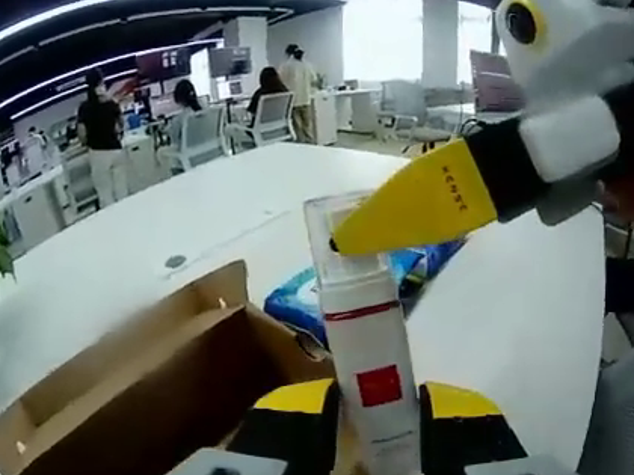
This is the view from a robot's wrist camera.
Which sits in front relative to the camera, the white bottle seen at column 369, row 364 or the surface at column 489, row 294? The closer one is the white bottle seen at column 369, row 364.
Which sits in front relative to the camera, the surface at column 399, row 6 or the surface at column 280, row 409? The closer one is the surface at column 280, row 409.
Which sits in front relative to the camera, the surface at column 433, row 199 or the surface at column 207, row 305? The closer one is the surface at column 433, row 199.
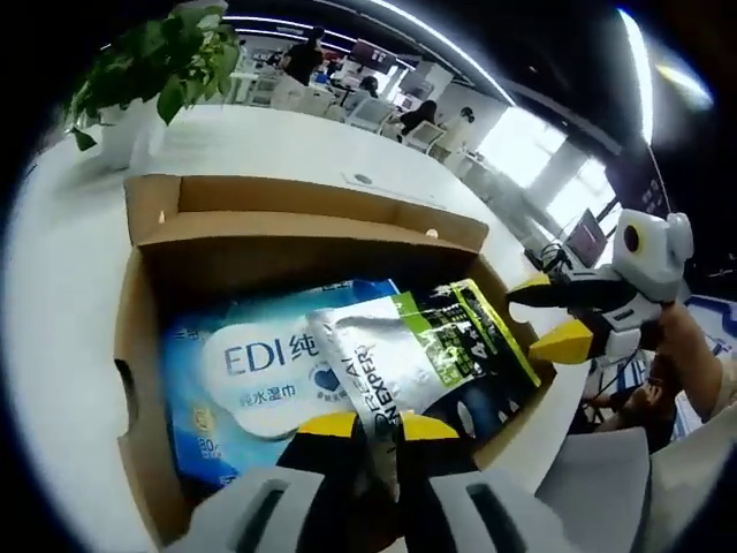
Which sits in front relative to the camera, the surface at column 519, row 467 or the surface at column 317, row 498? The closer one is the surface at column 317, row 498.
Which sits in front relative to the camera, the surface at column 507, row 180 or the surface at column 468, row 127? The closer one is the surface at column 468, row 127.
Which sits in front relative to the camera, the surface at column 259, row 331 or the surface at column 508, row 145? The closer one is the surface at column 259, row 331.
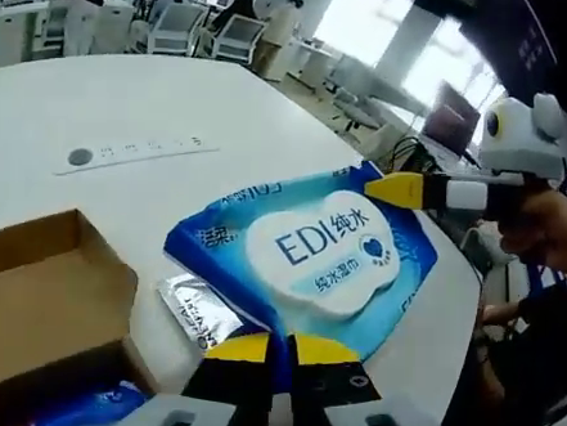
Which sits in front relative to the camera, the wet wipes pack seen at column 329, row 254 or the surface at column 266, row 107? The closer one is the wet wipes pack seen at column 329, row 254.
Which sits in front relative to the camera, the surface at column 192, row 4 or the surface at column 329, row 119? The closer one is the surface at column 192, row 4.
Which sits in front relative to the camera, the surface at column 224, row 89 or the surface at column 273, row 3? The closer one is the surface at column 224, row 89.
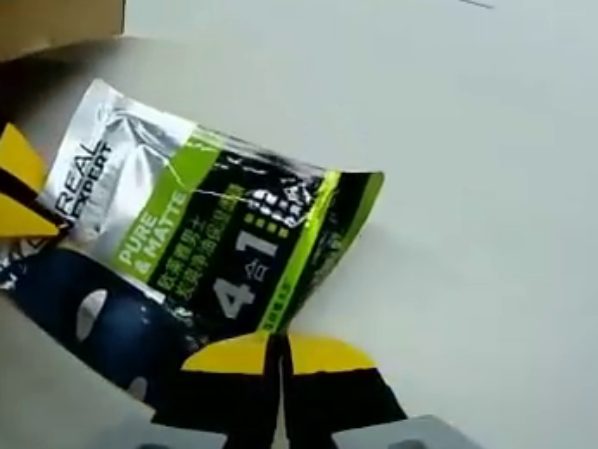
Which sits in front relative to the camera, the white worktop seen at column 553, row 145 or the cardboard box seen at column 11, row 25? The closer one is the cardboard box.
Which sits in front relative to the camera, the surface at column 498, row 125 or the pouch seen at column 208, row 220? The closer one is the pouch seen at column 208, row 220.
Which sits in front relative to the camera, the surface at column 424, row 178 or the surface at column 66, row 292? The closer one is the surface at column 66, row 292.
